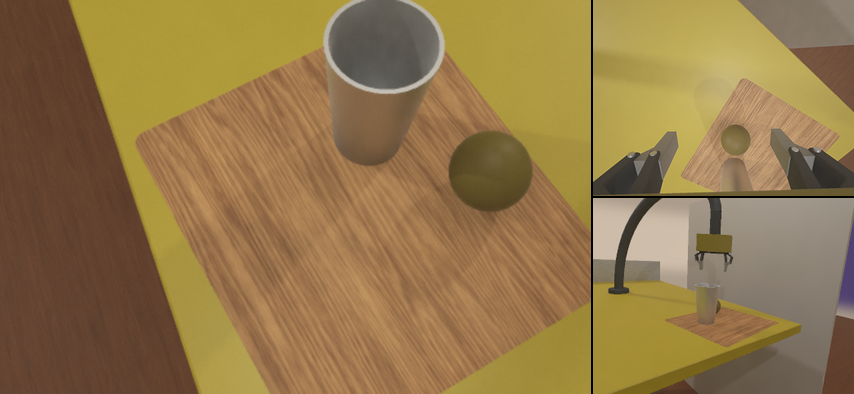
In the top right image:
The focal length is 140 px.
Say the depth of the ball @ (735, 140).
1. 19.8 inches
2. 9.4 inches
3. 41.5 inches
2. 9.4 inches

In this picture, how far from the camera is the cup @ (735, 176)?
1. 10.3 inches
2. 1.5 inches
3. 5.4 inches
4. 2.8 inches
1. 10.3 inches

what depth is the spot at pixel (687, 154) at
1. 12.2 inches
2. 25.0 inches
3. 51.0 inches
1. 12.2 inches

